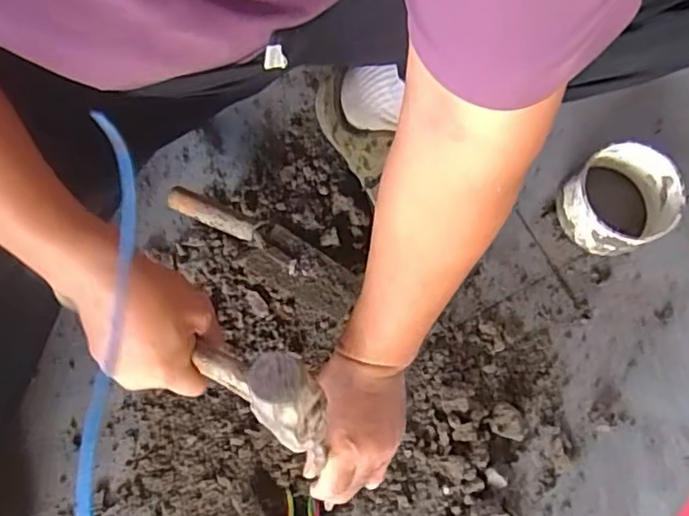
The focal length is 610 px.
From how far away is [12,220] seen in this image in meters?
0.39

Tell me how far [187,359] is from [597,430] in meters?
0.47

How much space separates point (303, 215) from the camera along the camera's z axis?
26.88 inches

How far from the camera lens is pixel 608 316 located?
0.71m

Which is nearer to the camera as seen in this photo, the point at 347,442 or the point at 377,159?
the point at 347,442

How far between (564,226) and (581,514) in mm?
312

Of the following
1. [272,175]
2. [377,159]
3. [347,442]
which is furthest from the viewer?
[272,175]

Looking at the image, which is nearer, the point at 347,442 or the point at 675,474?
the point at 347,442

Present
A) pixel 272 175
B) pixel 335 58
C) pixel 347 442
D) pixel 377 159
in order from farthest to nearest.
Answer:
pixel 272 175
pixel 377 159
pixel 335 58
pixel 347 442

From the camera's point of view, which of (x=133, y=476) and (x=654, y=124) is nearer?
(x=133, y=476)

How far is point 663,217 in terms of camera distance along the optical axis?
0.69 metres

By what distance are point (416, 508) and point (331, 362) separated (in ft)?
0.75

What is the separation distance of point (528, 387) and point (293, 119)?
0.40 metres

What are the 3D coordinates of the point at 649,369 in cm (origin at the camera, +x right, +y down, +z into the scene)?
(33.6, 12.4, 70.0)

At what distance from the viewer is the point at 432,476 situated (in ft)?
2.12

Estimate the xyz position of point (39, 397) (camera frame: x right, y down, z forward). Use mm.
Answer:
(-328, 150, 632)

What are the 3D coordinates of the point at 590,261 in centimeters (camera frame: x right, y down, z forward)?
(27.9, 0.4, 71.9)

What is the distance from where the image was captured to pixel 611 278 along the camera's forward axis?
0.72m

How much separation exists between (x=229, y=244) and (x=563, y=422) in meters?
0.41

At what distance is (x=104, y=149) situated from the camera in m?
0.53

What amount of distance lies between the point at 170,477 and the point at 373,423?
0.830ft

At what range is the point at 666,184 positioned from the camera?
0.70 m

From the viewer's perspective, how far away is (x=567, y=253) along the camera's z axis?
0.72 meters
